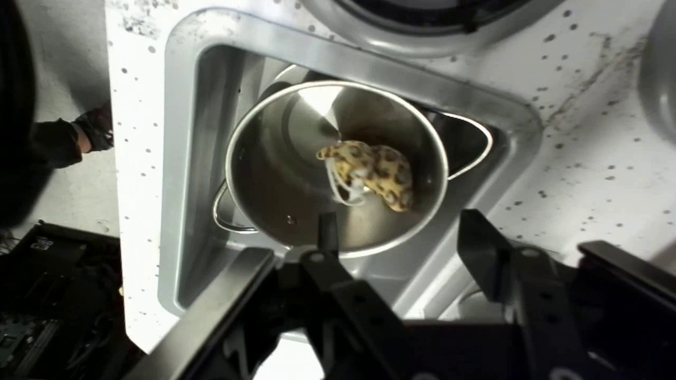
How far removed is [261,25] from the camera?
161 mm

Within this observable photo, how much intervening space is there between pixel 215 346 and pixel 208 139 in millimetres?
143

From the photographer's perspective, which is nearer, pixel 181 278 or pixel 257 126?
pixel 257 126

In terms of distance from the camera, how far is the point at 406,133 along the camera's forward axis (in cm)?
23.0

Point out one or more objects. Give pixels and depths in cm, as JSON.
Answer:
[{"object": "round silver pot", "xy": [288, 179], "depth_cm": 25.7}, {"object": "spotted plush toy", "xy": [377, 169], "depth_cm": 22.5}]

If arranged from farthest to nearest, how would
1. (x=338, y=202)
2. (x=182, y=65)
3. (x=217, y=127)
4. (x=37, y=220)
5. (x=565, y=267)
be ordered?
(x=37, y=220), (x=338, y=202), (x=217, y=127), (x=182, y=65), (x=565, y=267)

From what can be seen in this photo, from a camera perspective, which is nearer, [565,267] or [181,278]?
[565,267]

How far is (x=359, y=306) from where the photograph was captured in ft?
0.30

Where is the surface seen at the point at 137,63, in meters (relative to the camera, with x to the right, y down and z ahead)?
(-0.090, -0.058, 0.174)

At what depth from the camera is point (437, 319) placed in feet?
0.30

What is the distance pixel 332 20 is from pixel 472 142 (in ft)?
0.34

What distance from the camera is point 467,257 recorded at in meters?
0.13

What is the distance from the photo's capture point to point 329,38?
0.17m

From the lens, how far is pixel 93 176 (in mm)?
925

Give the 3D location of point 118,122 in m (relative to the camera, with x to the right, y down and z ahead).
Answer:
(-0.109, -0.034, 0.193)

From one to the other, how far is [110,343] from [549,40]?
3.535 ft

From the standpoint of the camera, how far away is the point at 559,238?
24.8cm

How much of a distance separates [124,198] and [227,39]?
120 mm
